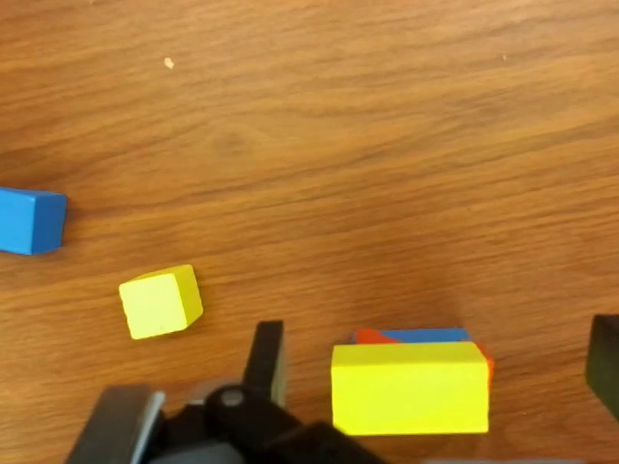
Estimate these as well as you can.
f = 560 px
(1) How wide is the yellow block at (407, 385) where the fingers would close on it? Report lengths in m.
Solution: about 0.036 m
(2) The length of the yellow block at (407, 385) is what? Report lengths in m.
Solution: about 0.061 m
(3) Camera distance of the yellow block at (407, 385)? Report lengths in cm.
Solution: about 22.0 cm
